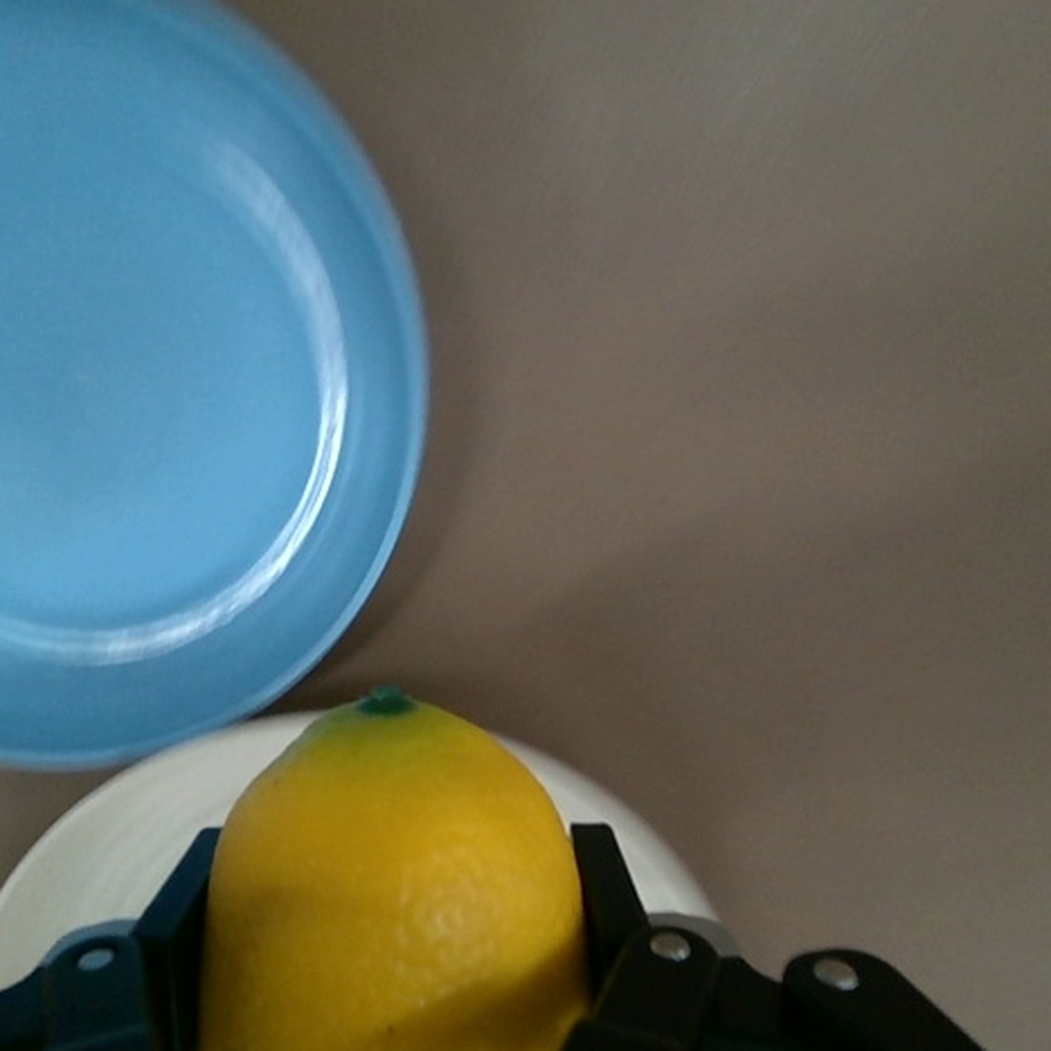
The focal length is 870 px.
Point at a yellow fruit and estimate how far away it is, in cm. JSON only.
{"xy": [394, 901], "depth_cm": 11.3}
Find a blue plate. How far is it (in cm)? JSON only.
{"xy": [84, 354], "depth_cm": 22.7}
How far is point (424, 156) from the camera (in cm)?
22.6
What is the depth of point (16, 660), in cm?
23.6
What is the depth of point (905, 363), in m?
0.237
